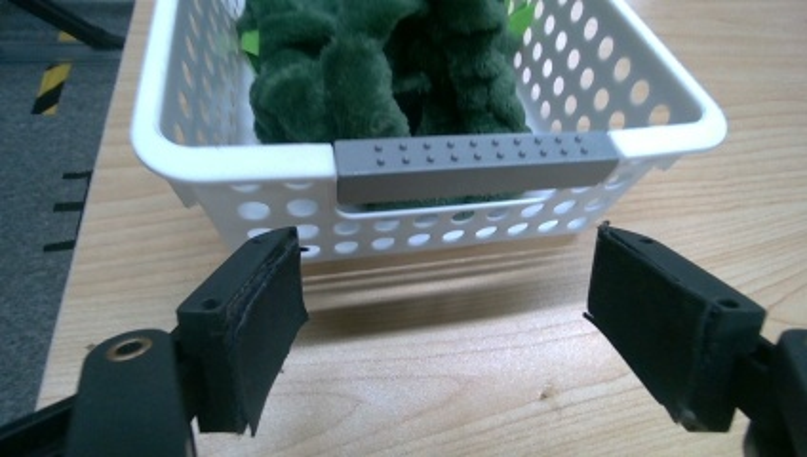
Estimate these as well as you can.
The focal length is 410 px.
Let's figure out how wide the grey studded handle strip is. In cm, please. Tell me briefly.
Answer: Probably around 1.7 cm.
